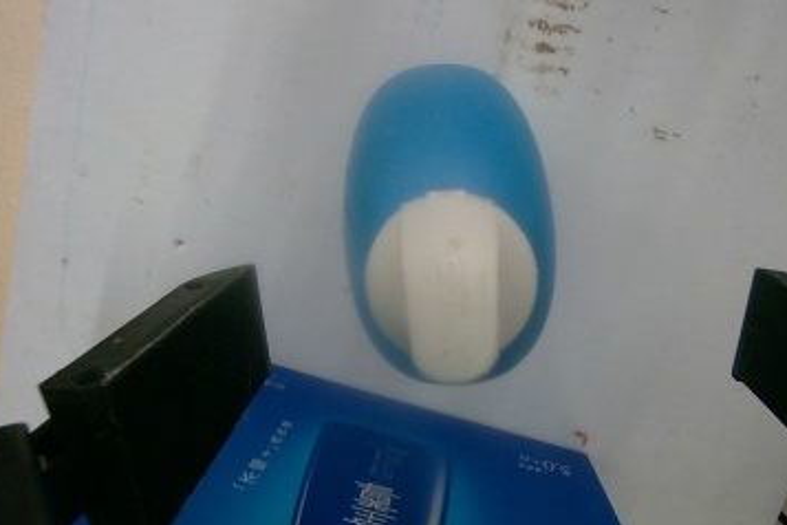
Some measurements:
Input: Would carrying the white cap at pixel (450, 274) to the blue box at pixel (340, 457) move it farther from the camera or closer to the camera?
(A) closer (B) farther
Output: (B) farther
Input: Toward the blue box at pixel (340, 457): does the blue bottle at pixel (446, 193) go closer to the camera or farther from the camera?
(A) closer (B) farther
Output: (B) farther
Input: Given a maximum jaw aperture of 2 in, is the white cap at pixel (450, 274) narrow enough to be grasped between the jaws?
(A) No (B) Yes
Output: (B) Yes
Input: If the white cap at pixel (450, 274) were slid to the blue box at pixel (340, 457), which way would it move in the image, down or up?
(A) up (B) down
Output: (B) down
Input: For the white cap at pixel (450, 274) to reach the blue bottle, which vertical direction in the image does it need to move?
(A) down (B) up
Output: (B) up
